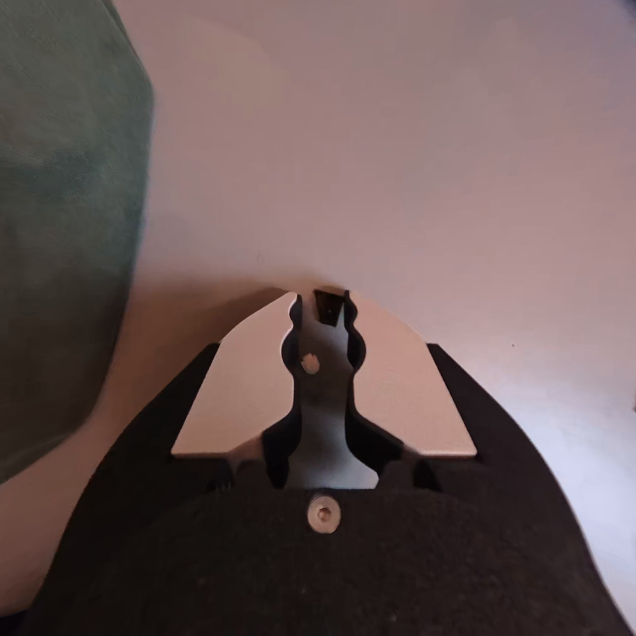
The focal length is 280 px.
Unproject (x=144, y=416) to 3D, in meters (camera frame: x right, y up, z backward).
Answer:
(-0.043, -0.025, -0.072)

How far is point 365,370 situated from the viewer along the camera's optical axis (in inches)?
3.32

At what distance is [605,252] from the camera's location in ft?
0.466

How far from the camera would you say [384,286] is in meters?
0.146

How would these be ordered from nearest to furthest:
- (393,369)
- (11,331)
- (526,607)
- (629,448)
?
1. (526,607)
2. (393,369)
3. (11,331)
4. (629,448)

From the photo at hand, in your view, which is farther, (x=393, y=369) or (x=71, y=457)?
(x=71, y=457)

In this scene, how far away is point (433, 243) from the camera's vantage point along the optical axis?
0.146m

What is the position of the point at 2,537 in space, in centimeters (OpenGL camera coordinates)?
(-15.7, -10.9, -14.7)

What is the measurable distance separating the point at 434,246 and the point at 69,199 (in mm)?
166

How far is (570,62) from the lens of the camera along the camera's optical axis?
5.75 inches

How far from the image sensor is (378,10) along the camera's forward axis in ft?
0.495

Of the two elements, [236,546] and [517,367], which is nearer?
[236,546]

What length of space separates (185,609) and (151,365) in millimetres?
128

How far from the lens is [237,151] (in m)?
0.151

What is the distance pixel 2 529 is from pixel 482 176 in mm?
303

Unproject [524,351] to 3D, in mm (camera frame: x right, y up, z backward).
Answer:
(105, -17, -142)

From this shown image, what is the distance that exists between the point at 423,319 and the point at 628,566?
0.505 ft

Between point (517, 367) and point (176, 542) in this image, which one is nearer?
point (176, 542)

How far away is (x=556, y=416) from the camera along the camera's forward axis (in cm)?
14.0

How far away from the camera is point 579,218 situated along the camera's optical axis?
5.64 inches

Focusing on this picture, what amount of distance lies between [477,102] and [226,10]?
144mm

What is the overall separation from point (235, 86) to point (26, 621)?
20.1 centimetres

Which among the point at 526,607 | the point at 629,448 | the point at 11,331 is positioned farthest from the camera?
the point at 629,448
